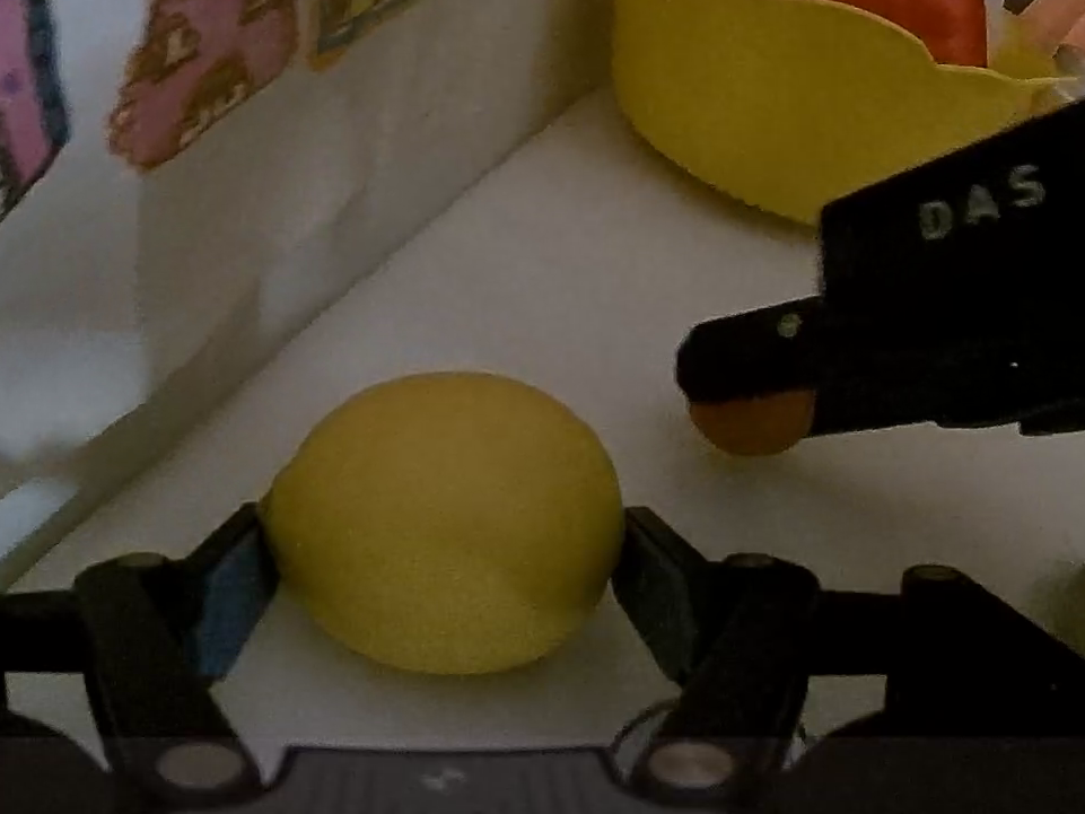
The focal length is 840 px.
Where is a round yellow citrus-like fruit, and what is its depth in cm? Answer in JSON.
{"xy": [447, 526], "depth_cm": 12.5}
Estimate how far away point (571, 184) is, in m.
0.32
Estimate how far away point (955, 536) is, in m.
0.20
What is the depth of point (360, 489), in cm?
12.9
